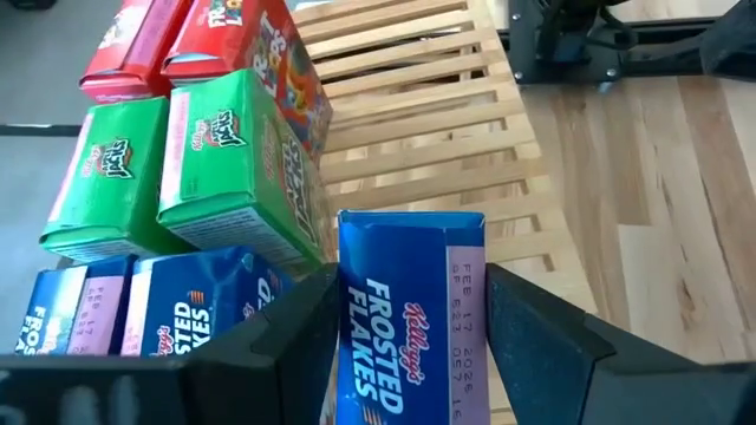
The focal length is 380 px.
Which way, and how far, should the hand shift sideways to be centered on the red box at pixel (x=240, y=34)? Left by 8.0 cm
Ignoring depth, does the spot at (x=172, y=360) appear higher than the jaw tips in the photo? No
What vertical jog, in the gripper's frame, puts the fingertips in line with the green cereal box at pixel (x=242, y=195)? Up by 1.3 cm
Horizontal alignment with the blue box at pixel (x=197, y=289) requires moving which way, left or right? Left
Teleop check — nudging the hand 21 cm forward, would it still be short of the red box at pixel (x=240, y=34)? No
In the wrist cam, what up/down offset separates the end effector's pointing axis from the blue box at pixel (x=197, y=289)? Down by 1.1 cm
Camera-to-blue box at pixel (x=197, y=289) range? Approx. 12.6 cm
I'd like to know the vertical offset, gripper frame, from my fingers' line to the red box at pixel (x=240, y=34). Up by 7.6 cm
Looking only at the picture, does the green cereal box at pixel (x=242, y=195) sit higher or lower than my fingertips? Higher
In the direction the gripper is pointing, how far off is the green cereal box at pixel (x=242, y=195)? Approx. 4.3 cm
